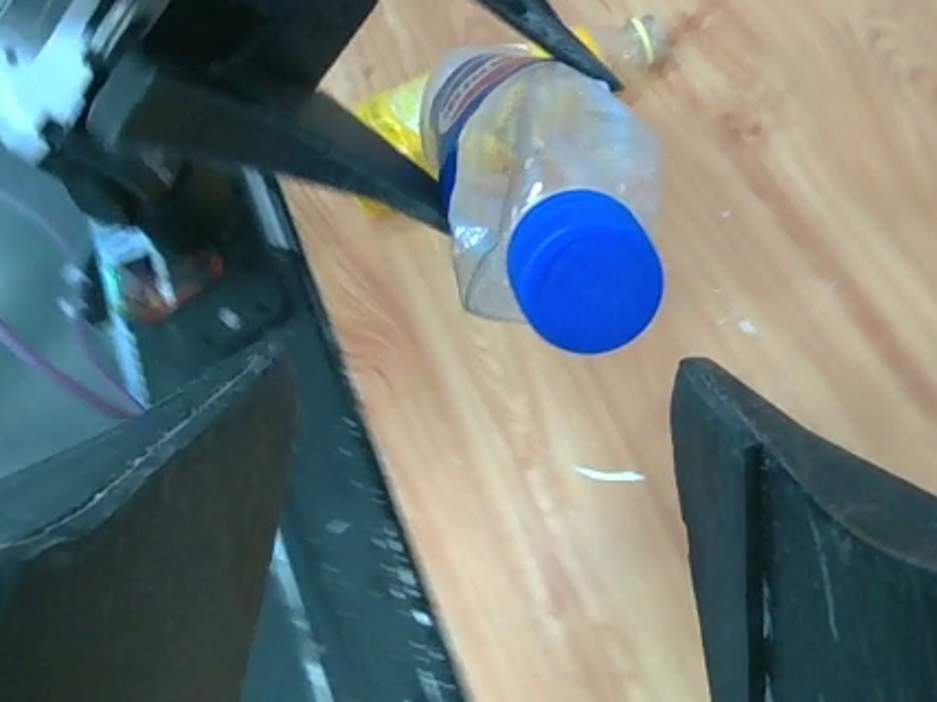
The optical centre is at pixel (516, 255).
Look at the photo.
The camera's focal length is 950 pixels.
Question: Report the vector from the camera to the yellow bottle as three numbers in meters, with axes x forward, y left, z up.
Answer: (0.609, -0.075, 0.138)

